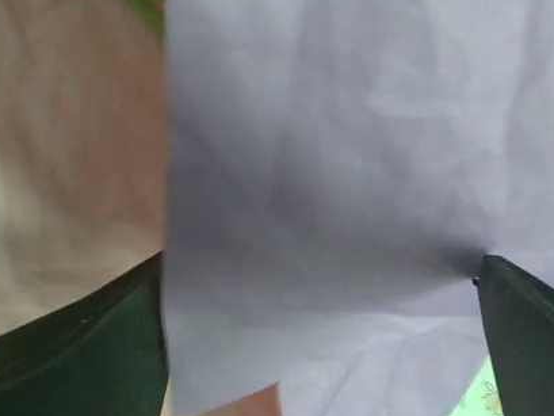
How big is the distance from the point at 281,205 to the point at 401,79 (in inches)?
1.80

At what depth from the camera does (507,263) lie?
0.429 ft

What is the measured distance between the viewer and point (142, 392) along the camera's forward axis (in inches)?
4.79

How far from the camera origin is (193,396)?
0.16m

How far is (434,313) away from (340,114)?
66mm

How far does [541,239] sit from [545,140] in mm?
29

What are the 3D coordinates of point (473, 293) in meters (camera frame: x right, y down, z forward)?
(0.057, 0.025, 0.165)

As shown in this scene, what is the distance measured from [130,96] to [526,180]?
0.11 metres

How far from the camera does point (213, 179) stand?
0.15m

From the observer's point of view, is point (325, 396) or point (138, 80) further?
point (325, 396)

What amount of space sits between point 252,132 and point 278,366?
68 millimetres

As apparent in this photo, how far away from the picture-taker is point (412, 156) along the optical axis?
0.499 ft

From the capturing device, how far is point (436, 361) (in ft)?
0.83

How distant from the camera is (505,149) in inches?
6.26

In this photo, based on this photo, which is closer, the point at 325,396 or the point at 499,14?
the point at 499,14

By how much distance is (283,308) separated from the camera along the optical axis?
15.5cm

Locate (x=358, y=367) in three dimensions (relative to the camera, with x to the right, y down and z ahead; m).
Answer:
(0.032, 0.063, 0.228)

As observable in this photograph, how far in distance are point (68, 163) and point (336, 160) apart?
69mm

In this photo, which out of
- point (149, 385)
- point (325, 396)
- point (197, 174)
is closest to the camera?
point (149, 385)

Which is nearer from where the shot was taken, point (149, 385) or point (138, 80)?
point (149, 385)

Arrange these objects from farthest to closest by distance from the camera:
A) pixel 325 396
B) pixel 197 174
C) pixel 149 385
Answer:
1. pixel 325 396
2. pixel 197 174
3. pixel 149 385

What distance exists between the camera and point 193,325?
0.485 feet

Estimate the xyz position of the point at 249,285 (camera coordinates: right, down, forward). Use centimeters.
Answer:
(-0.6, 2.0, 15.1)
